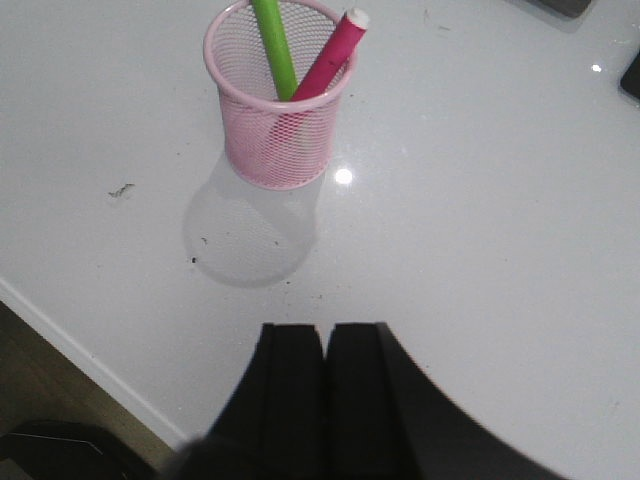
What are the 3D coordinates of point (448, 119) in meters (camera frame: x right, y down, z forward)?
(0.106, -0.088, 0.400)

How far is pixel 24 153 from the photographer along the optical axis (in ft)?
1.162

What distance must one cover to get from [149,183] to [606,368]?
33.1 centimetres

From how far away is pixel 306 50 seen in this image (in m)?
0.326

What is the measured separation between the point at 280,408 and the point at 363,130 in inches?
12.78

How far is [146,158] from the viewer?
1.182 feet

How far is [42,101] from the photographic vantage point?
0.375 meters

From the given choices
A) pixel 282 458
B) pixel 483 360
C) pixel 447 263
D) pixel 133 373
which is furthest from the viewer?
pixel 447 263

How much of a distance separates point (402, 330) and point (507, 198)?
0.135 meters

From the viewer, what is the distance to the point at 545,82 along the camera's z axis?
1.396 ft

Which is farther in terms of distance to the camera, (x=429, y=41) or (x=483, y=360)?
(x=429, y=41)

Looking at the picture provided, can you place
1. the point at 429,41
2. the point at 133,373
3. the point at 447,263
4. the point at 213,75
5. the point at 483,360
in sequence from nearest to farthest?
the point at 213,75
the point at 133,373
the point at 483,360
the point at 447,263
the point at 429,41

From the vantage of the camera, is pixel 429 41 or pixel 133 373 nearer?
pixel 133 373

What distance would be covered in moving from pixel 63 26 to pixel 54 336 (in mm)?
259

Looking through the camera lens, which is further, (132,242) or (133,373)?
(132,242)

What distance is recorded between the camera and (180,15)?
1.391 ft

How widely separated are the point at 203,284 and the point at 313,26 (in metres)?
0.180

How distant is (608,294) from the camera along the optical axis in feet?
1.129

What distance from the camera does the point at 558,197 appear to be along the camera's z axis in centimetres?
37.5

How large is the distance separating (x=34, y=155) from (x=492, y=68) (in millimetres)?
370

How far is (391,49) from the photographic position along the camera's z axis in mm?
427

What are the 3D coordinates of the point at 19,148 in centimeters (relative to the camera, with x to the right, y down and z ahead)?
(-21.3, -5.7, 35.6)

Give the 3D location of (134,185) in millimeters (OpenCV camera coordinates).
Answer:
(-129, -30, 350)
